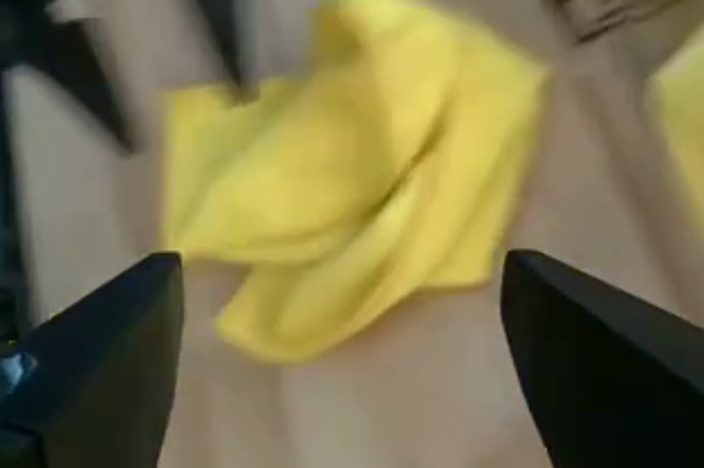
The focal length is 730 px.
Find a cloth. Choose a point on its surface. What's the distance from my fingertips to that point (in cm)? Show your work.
Where the fingertips would meet: at (364, 291), depth ≈ 10.9 cm
Cloth: at (344, 182), depth ≈ 34.6 cm
Ahead = object depth - fingertip depth = 34.6 - 10.9 = 23.7 cm
Right of the fingertips ≈ 1.3 cm
Down from the fingertips ≈ -1.1 cm
Distance = sqrt(ahead^2 + right^2 + down^2) = sqrt(23.7^2 + 1.3^2 + (-1.1)^2) = 23.8 cm
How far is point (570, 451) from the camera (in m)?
0.088
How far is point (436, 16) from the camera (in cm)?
33.7
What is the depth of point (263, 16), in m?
0.430
